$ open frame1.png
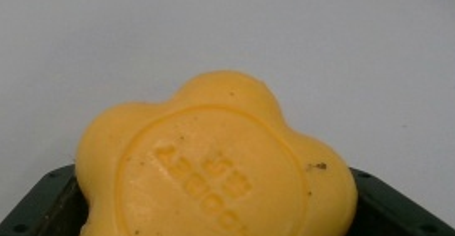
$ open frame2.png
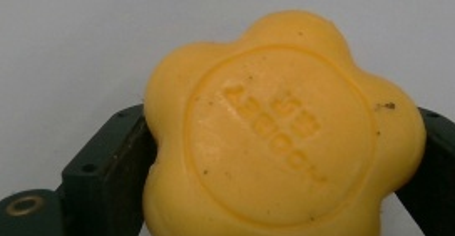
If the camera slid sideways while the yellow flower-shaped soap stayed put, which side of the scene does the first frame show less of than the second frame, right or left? left
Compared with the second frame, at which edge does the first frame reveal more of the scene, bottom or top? top
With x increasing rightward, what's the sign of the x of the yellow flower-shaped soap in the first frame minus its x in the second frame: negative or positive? negative
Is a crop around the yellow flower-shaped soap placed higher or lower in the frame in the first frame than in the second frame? lower
